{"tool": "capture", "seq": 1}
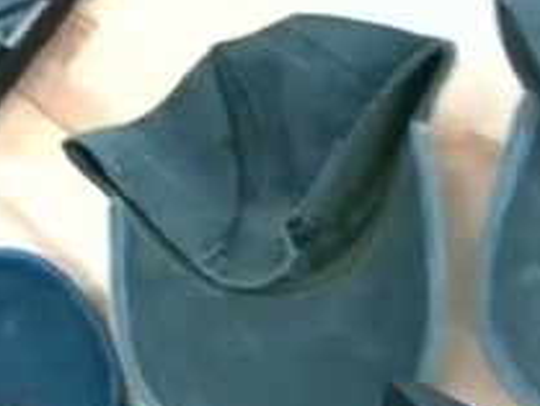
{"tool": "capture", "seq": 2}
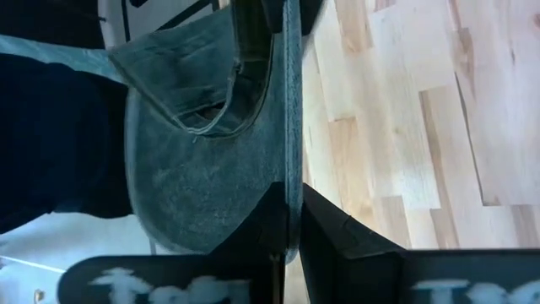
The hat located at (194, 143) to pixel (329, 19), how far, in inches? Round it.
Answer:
14
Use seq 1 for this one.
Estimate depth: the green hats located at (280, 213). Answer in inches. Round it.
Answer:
17
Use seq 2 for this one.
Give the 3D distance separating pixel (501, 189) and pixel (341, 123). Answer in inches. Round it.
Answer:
8
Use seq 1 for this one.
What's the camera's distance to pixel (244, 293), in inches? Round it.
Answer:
17
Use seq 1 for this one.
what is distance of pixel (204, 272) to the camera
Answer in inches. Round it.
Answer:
17
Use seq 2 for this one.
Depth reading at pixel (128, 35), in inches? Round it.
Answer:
92
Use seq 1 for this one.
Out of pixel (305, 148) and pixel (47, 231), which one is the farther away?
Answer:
pixel (47, 231)
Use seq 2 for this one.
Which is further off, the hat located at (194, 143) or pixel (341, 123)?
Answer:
pixel (341, 123)
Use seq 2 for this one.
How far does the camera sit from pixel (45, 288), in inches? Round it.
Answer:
114
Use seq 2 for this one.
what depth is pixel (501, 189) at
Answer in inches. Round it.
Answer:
13
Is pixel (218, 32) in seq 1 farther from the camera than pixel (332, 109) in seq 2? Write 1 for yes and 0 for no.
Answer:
1
